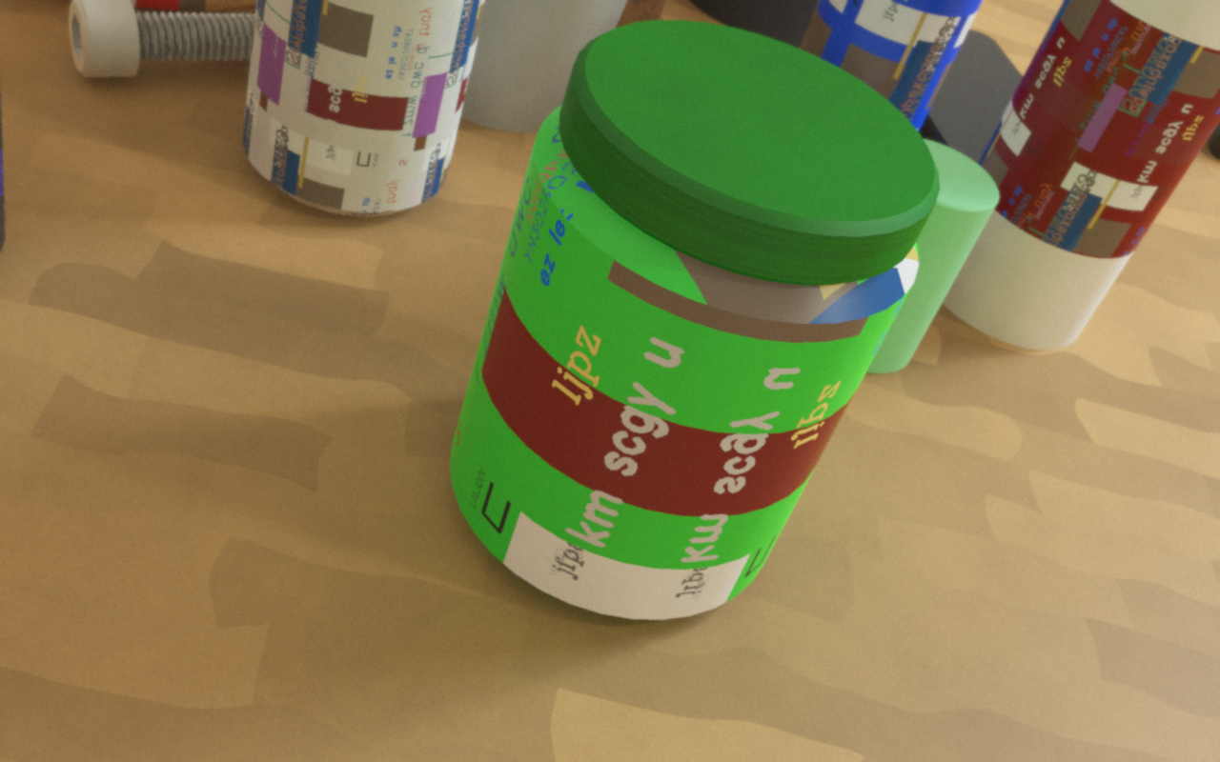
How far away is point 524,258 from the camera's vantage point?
10.34 inches

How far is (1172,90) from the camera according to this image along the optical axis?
0.378 metres

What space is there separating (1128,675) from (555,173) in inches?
8.05

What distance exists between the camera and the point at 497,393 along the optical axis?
11.05 inches

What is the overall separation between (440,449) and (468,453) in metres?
0.031

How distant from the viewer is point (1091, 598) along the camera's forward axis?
353 mm

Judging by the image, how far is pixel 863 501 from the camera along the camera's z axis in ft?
1.172

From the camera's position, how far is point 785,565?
33.0 centimetres

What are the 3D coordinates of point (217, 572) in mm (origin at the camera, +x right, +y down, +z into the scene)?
(-86, 42, 280)

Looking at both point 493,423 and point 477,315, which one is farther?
point 477,315

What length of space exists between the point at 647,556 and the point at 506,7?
8.49 inches

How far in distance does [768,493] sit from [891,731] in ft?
0.224

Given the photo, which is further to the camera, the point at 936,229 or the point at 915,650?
the point at 936,229

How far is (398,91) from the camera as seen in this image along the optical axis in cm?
36.1

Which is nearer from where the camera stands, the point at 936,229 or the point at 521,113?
the point at 936,229

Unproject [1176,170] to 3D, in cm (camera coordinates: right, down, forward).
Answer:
(17.7, -6.6, 40.1)

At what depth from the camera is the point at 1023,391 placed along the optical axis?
0.421m
